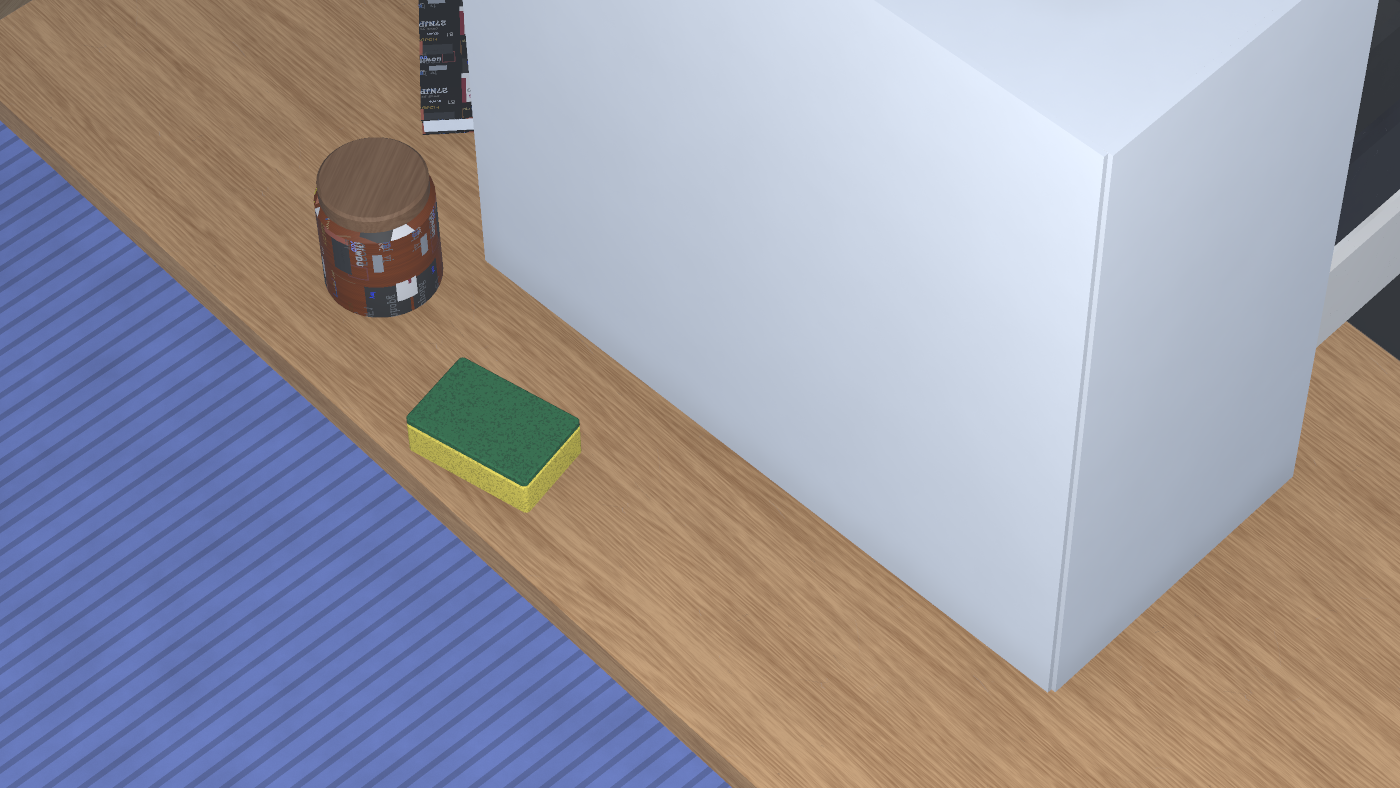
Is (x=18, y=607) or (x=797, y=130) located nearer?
(x=797, y=130)

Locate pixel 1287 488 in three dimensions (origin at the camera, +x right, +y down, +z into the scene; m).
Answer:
(0.383, 0.062, 2.515)

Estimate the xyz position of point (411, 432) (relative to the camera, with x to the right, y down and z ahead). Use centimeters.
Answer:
(-18.9, 2.5, 252.3)

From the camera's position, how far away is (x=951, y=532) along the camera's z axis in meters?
2.387

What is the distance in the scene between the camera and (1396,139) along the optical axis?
234.9cm

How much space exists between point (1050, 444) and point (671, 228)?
316 millimetres

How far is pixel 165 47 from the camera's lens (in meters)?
2.771

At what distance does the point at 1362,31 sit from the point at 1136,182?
20.3 centimetres

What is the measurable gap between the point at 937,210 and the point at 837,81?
0.302ft

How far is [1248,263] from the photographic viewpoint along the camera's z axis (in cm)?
225.1

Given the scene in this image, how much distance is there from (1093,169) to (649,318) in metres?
0.540

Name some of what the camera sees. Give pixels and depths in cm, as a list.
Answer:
- jar (378, 227): 253.8 cm

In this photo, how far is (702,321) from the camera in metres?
2.463

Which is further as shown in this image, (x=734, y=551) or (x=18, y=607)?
(x=18, y=607)

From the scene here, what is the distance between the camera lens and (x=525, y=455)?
8.186ft

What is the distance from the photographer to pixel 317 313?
2.617m

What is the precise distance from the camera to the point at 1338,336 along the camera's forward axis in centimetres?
259.3

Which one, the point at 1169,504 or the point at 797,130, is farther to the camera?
the point at 1169,504
